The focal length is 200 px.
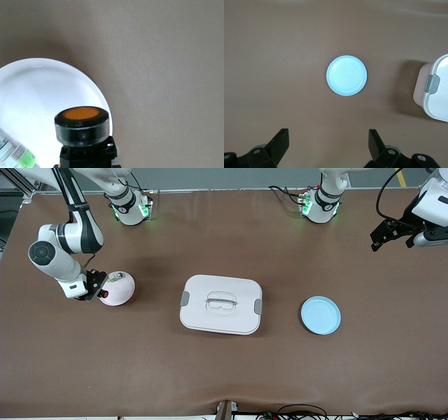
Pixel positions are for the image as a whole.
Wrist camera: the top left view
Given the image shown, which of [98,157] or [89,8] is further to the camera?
[89,8]

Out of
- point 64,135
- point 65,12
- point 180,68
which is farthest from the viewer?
point 180,68

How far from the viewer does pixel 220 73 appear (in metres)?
0.279

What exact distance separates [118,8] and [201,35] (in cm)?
11.1

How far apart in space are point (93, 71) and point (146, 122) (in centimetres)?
10.2

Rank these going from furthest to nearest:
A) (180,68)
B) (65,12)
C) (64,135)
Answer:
1. (180,68)
2. (65,12)
3. (64,135)

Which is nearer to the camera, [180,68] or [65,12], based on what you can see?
[65,12]

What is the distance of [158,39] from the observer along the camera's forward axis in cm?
26.6

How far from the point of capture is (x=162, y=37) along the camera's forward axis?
0.266 meters

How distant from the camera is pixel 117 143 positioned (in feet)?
0.941

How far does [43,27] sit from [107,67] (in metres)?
0.094

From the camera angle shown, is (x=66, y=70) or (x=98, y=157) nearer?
(x=98, y=157)

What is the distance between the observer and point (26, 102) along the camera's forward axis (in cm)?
26.6

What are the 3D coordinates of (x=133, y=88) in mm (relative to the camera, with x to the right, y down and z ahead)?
(28, 7, 275)

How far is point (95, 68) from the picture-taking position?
10.52 inches

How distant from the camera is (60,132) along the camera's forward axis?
0.123m

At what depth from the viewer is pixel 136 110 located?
28.1 centimetres

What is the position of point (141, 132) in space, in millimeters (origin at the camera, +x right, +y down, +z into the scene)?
(42, 69, 286)

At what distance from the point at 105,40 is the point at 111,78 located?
0.162 feet

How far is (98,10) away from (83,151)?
187 mm

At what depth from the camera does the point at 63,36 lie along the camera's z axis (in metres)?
0.258

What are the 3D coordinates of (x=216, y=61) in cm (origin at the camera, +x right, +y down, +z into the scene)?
(13.7, -2.8, 27.6)

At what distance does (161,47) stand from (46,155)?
0.716 ft
